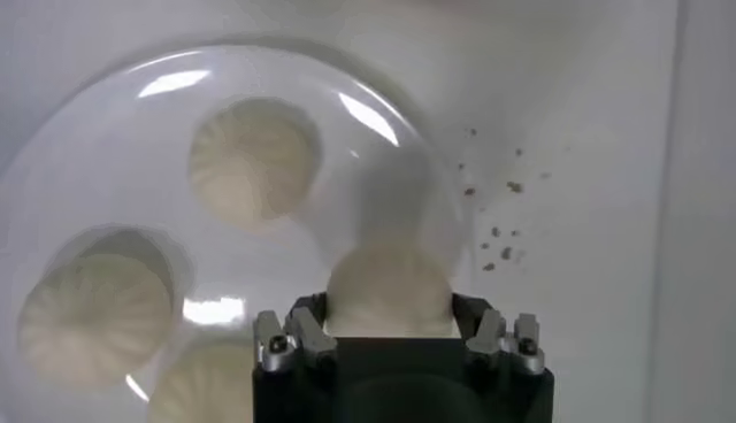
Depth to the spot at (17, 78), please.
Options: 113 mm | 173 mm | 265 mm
265 mm
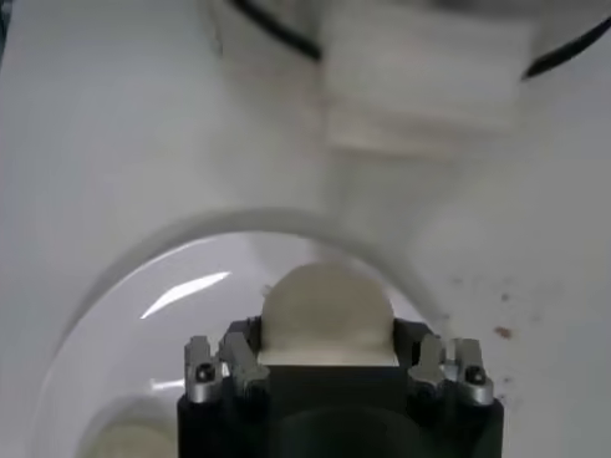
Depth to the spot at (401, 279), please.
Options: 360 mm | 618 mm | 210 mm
360 mm
